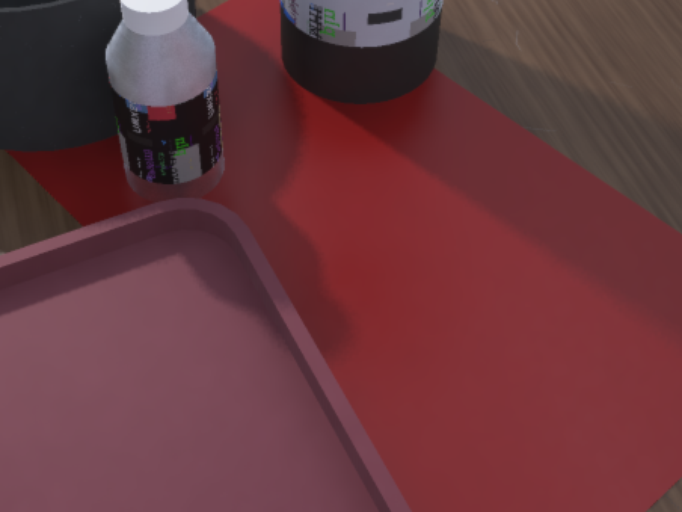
Prompt: what's the gap in depth from pixel column 77, row 405 to pixel column 55, row 124
Response: 3.5 inches.

Prompt: what's the gap in depth from pixel column 370, row 352 to pixel column 272, row 120
Response: 3.7 inches.

Prompt: Let me know the depth of pixel column 18, row 407.
Response: 19.5 inches.

